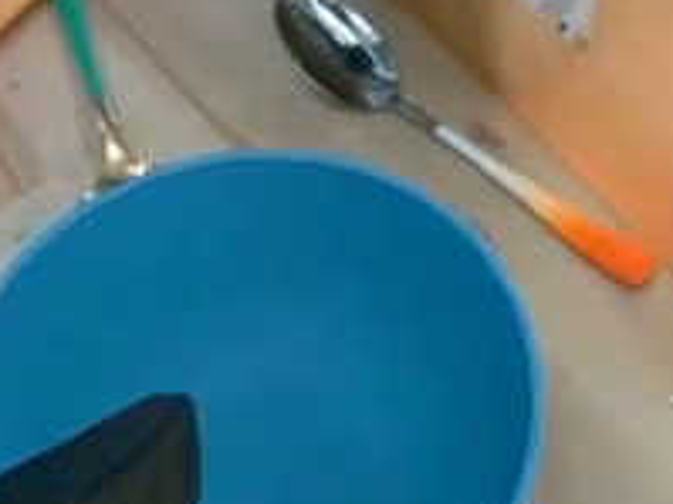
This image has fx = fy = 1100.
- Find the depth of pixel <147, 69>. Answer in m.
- The depth is 0.430 metres.
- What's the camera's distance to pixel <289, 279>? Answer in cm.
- Around 33.7 centimetres.
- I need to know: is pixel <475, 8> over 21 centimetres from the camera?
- yes
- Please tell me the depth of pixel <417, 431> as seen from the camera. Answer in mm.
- Its depth is about 323 millimetres.
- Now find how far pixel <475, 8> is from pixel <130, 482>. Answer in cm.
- 31.8 centimetres or so.
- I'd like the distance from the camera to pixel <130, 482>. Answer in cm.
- Its depth is about 9.1 centimetres.
